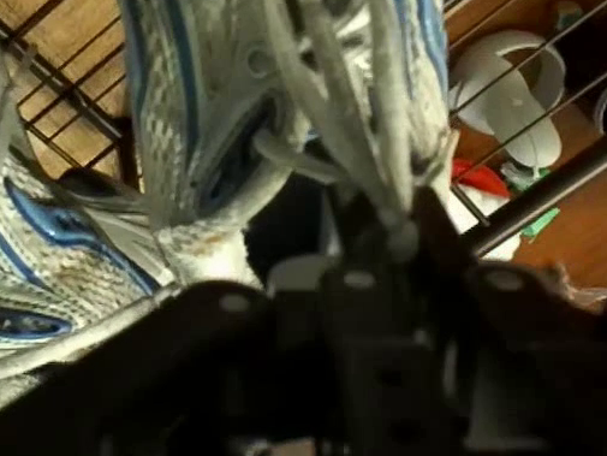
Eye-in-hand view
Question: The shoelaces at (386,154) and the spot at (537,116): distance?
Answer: approximately 22.4 inches

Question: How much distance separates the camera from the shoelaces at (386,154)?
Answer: approximately 6.1 inches

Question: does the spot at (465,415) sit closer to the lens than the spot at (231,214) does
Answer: yes

